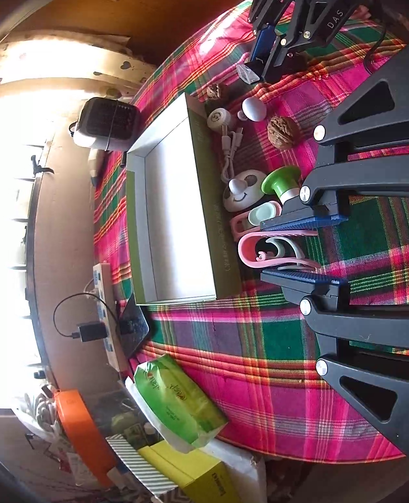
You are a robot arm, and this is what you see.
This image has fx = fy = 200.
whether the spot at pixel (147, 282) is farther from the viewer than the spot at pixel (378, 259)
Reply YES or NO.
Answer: YES
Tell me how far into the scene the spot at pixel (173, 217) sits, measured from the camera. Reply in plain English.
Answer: 248 mm or so.
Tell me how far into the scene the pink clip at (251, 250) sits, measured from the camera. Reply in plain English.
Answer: It's roughly 121 mm from the lens.
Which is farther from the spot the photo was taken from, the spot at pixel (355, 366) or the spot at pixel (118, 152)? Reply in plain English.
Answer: That's the spot at pixel (118, 152).
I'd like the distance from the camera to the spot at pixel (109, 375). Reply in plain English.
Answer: Roughly 466 mm.
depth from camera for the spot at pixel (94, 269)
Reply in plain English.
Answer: 440 mm from the camera.
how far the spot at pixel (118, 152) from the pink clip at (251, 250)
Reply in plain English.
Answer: Somewhere around 464 mm.
